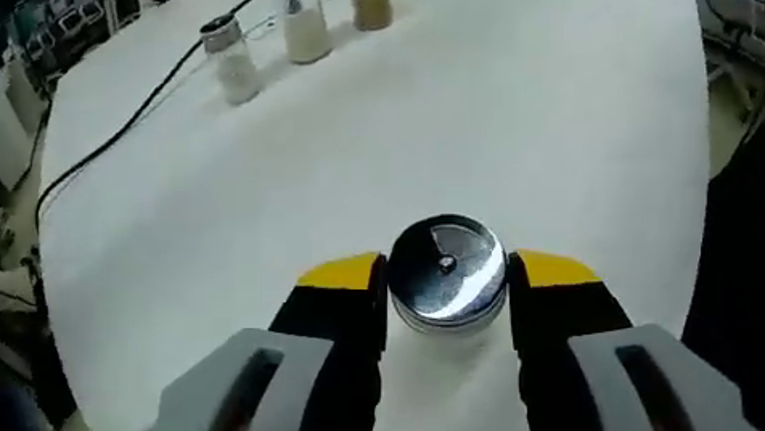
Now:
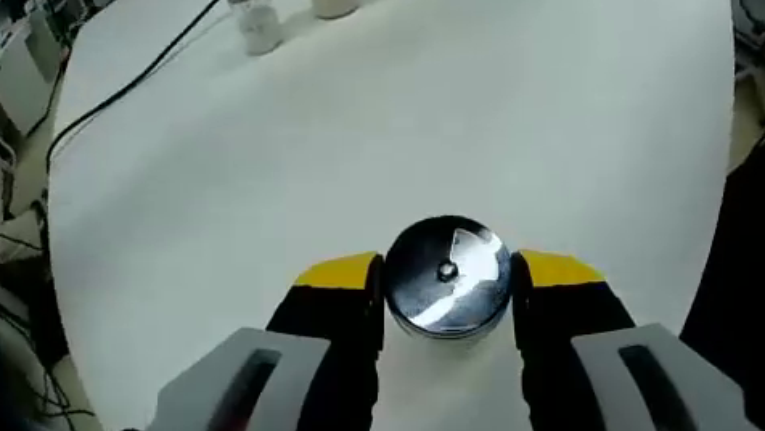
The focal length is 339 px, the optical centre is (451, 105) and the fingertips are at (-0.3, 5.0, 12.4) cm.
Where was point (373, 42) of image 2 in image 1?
[349, 83]
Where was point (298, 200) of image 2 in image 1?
[289, 238]
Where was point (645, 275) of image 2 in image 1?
[639, 280]
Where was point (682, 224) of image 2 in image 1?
[668, 228]
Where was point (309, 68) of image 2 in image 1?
[289, 113]
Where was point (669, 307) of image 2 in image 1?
[665, 310]
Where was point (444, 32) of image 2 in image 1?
[417, 68]
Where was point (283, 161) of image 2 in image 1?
[272, 204]
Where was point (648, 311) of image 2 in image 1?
[644, 312]
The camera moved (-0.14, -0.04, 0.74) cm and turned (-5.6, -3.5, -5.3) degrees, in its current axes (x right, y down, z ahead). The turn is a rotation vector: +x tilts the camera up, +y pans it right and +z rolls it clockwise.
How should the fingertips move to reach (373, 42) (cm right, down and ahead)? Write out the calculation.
Match in image 1: (349, 83)
Lens distortion: small
Without the rotation = (349, 83) rotated by (5.6, 3.5, 5.3) degrees = (374, 42)
Disparity in x = 374 - 373 = 1 px, too small to triangulate
Estimated depth ≈ 33.3 cm
Right of the camera ≈ -7.9 cm
Down from the camera ≈ -6.4 cm
Offset = (right, down, depth) - fingertips = (-7.9, -6.4, 33.3) - (-0.3, 5.0, 12.4) = (-7.6, -11.4, 20.9) cm
Between the fingers? no
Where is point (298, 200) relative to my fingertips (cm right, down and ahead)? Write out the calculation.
Match in image 1: (289, 238)
Lens distortion: too large to triangulate
Estimated depth ≈ 20.9 cm
Right of the camera ≈ -10.5 cm
Down from the camera ≈ 6.5 cm
Offset = (right, down, depth) - fingertips = (-10.5, 6.5, 20.9) - (-0.3, 5.0, 12.4) = (-10.2, 1.5, 8.5) cm
Between the fingers? no
